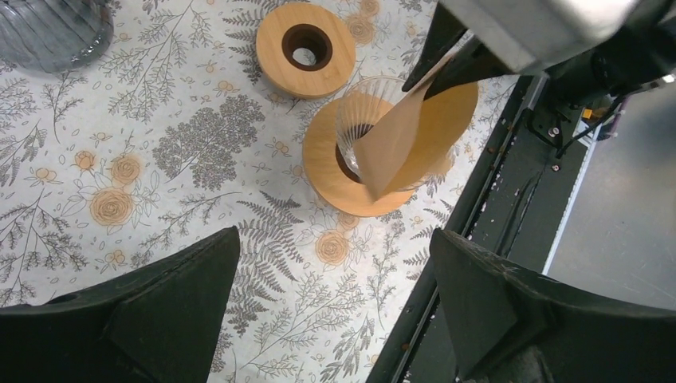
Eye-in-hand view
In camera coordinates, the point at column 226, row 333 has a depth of 0.361 meters.
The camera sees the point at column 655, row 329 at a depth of 0.045 meters.
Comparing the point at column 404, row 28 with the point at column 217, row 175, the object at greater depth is the point at column 404, row 28.
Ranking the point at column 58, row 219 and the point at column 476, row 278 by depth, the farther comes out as the point at column 58, row 219.
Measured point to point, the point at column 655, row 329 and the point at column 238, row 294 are 0.369 meters apart.
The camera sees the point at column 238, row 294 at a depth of 0.370 meters.
